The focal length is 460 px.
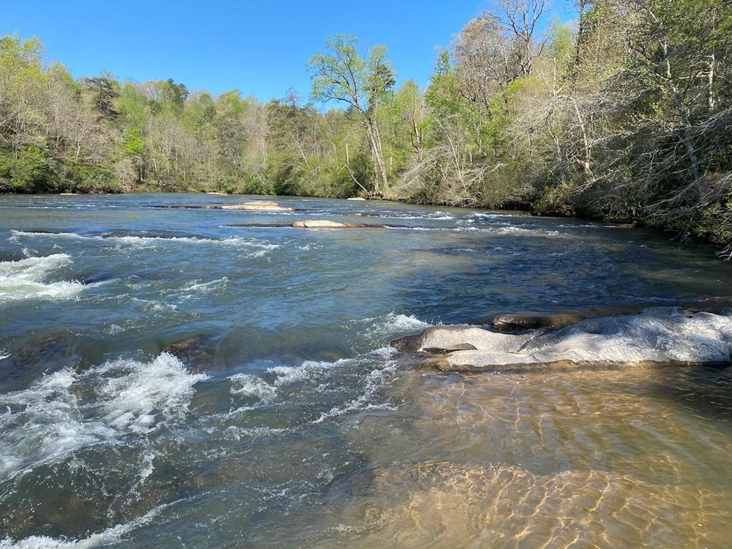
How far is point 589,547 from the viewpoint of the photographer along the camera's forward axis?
9.70 ft

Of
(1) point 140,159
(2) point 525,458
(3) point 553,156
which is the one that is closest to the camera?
(2) point 525,458

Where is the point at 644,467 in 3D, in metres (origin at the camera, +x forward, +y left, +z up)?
(3.72, -2.29, -1.58)

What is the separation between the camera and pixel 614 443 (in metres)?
4.09

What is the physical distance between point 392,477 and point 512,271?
8925mm

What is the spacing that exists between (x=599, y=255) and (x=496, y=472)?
462 inches

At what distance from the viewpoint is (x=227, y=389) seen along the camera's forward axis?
18.2ft

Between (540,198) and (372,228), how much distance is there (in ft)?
39.6

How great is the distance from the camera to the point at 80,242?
14909mm

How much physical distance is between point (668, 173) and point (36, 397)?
1597cm

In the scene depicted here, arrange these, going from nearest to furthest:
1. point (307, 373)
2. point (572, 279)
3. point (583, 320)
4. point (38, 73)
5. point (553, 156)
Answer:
point (307, 373) → point (583, 320) → point (572, 279) → point (553, 156) → point (38, 73)

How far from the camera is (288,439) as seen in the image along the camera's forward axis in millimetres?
4438

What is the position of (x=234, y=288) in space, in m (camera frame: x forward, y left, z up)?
(10.17, 2.92, -0.31)

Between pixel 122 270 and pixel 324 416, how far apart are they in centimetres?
869

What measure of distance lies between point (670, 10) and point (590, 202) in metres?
9.89

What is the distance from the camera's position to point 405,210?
30.1 m

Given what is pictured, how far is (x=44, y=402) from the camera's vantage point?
5165 mm

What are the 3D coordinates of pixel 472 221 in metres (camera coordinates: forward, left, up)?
(23.17, -5.41, 2.69)

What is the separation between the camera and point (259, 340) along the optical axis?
23.6ft

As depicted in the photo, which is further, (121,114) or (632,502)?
(121,114)

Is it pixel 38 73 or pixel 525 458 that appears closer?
pixel 525 458

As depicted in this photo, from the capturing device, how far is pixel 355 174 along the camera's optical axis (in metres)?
48.5
